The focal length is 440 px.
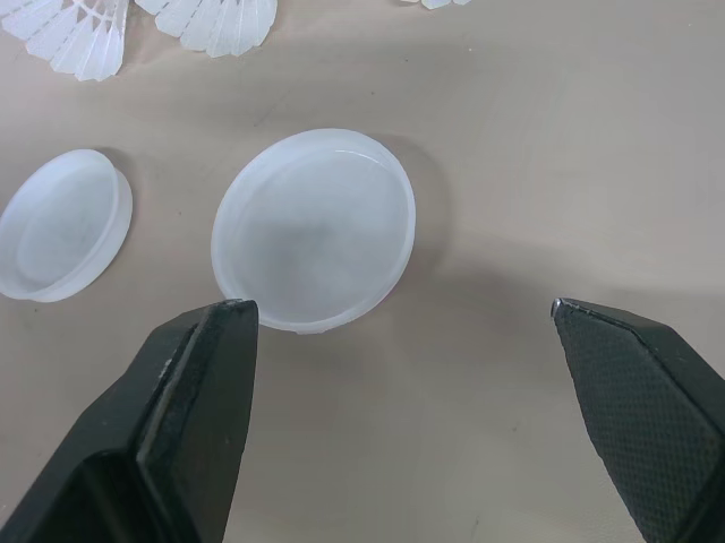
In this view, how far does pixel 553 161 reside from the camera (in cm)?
11.5

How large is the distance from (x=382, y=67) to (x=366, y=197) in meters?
0.053

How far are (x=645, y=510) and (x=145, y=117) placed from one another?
0.667 feet

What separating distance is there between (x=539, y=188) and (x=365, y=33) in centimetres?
8.7

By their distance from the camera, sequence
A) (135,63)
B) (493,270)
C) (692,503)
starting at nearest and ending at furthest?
(692,503)
(493,270)
(135,63)

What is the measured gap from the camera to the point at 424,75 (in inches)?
5.45

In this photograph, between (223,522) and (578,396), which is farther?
(578,396)

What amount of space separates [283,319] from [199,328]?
0.047 meters

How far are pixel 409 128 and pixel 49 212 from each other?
154mm

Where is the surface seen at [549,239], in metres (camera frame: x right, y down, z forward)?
(0.045, -0.009, 0.107)

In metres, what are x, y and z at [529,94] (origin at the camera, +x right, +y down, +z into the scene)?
(0.046, -0.051, 0.123)

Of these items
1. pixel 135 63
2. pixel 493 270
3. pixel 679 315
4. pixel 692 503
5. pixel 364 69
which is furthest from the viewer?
pixel 135 63

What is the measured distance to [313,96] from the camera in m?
0.153

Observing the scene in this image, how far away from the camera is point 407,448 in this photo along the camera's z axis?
9.8 centimetres

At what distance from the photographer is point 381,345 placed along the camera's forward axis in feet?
0.361

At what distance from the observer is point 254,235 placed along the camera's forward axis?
13.6 cm

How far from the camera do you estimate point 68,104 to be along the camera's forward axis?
0.205 m

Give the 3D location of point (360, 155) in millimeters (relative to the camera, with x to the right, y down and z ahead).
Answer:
(-1, -35, 128)

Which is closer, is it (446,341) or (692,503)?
(692,503)

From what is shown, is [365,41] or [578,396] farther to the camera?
[365,41]

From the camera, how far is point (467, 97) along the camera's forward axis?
0.130 m

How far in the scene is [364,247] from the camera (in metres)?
0.119

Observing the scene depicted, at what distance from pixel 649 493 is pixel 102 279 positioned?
0.548 feet
